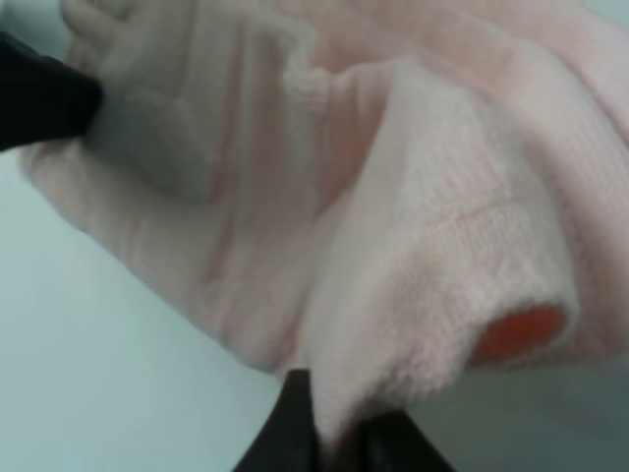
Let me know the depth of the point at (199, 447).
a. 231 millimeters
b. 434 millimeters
a.
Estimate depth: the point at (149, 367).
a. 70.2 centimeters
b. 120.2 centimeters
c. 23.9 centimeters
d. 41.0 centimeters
c.
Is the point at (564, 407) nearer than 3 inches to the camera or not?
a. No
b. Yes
a.
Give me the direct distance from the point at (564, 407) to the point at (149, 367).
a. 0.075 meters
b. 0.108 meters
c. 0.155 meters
c.
